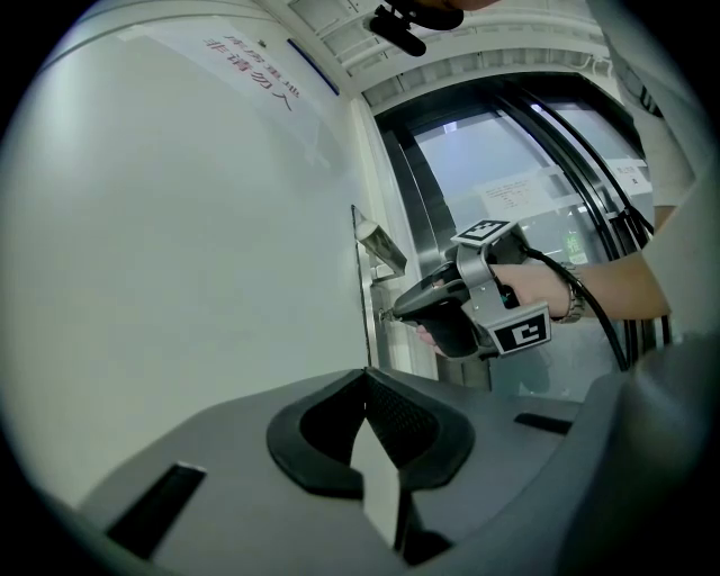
1. Depth estimate for pixel (332,154), please. Report lengths in cm. Answer in JSON.
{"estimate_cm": 27.1}
2. Depth estimate for pixel (407,284), please. Report lengths in cm. Answer in JSON.
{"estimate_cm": 34.2}
3. Depth estimate for pixel (258,312), please. Report lengths in cm. Answer in JSON.
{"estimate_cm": 11.0}
4. Depth estimate for pixel (450,181), please. Report lengths in cm. Answer in JSON.
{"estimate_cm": 71.4}
5. Depth estimate for pixel (457,259), please. Report lengths in cm. Answer in JSON.
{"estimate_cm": 16.4}
6. Depth estimate for pixel (302,357), please. Report lengths in cm. Answer in JSON.
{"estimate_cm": 13.4}
